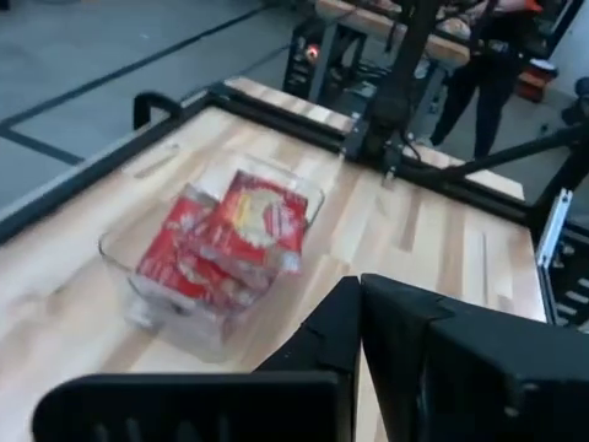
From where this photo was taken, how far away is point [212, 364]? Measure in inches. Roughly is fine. Depth: 18 in.
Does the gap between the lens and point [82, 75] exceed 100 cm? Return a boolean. True
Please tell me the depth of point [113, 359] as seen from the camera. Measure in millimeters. Looks like 430 mm.
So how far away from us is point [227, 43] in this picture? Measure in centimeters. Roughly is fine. The camera is 330 cm from point [227, 43].
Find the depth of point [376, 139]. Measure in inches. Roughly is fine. Roughly 31 in from the viewpoint.
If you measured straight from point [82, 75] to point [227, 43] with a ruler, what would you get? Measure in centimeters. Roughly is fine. Looks like 128 cm.
